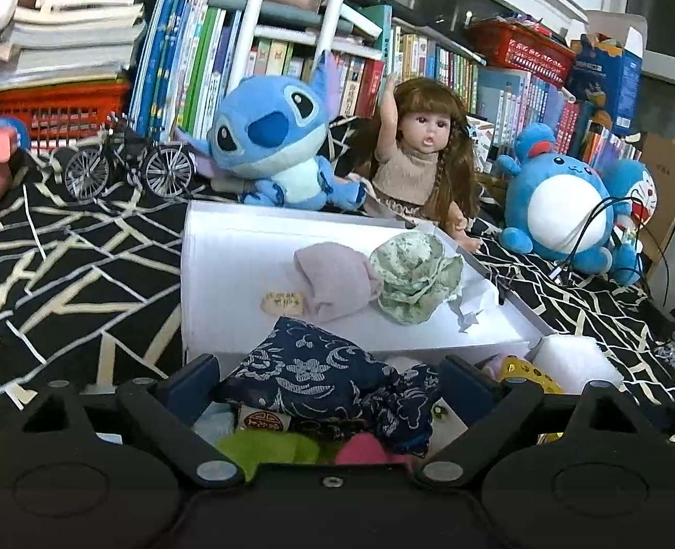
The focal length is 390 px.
Distance between the black-and-white patterned table located at column 40, row 297 and the doll located at column 418, row 162 please
A: 18.3 in
B: 76.8 in
C: 37.5 in
D: 157.2 in
A
In the actual world, the white box located at column 231, row 261 is how far from point column 309, row 89?
A: 6.5 in
B: 9.3 in
C: 13.3 in
D: 4.5 in
B
What's farther from the viewpoint: the black-and-white patterned table located at column 40, row 297 or the green patterned hat located at column 413, row 276?
A: the green patterned hat
B: the black-and-white patterned table
A
Guess how far the blue plush located at column 268, row 147 is from the lens.
A: 16.0 in
B: 4.4 in
C: 8.3 in
A
Is the camera closer to the mauve cloth located at column 335, row 281 than to the doll located at column 418, row 162?
A: No
B: Yes
B
Give the depth of the white box located at column 231, row 261 relative to the camera.
A: 13.1 in
B: 19.5 in
A
Estimate depth: point column 239, row 339.
A: 9.8 in
B: 2.3 in
C: 4.8 in
A
Estimate the camera's range to point column 66, row 171.
A: 13.8 in
B: 26.1 in
A
